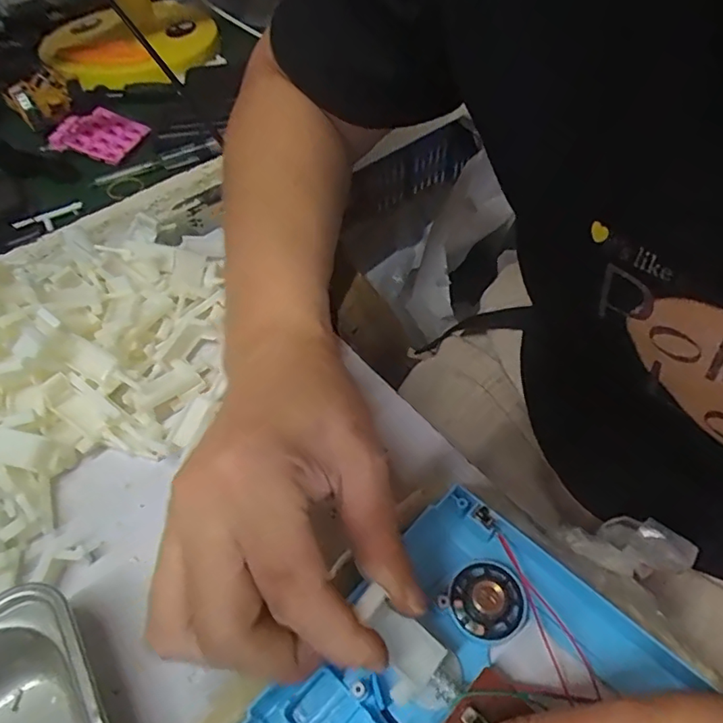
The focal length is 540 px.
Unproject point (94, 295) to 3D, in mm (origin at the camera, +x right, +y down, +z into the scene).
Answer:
(-170, -42, 345)

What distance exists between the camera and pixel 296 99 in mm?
311

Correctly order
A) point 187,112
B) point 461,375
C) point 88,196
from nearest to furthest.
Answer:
point 461,375 < point 88,196 < point 187,112

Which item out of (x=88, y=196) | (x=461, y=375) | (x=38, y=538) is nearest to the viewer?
(x=38, y=538)

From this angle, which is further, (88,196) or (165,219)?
(88,196)

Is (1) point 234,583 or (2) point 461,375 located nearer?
(1) point 234,583

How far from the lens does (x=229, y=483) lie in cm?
16.7

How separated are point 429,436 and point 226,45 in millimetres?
542

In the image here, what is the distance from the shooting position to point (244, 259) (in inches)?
10.63

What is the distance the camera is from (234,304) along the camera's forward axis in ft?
0.798

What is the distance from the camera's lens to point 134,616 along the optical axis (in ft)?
0.851

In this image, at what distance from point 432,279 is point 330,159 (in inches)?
9.17

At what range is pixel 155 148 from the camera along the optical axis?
491 mm

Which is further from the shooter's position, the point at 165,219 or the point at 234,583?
the point at 165,219

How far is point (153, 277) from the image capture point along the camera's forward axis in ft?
1.183

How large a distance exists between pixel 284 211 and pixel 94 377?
142 mm

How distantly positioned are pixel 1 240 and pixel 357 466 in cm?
38.0

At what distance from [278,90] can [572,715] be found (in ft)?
1.050

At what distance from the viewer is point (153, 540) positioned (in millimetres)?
279

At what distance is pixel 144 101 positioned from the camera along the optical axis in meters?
0.563

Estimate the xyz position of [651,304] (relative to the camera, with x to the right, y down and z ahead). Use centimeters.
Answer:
(9.8, -1.9, 18.3)

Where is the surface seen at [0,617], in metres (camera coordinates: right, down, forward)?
(-0.148, 0.105, 0.221)

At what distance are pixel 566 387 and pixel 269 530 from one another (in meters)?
0.309
